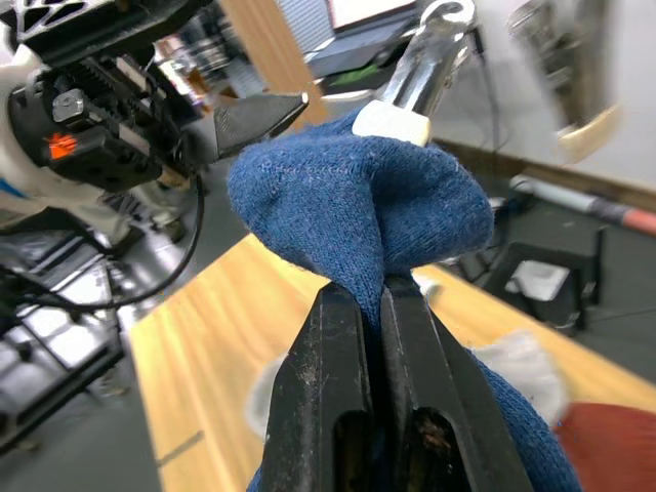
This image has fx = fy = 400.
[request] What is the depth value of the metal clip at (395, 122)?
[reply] 11.4 cm
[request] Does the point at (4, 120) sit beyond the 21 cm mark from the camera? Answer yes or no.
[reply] no
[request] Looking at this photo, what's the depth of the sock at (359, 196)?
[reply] 9.2 cm
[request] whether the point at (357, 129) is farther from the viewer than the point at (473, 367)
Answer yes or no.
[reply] yes
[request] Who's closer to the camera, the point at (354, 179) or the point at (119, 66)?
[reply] the point at (354, 179)
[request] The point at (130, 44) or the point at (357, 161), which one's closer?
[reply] the point at (357, 161)
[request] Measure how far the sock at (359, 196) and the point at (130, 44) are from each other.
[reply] 11.3 cm
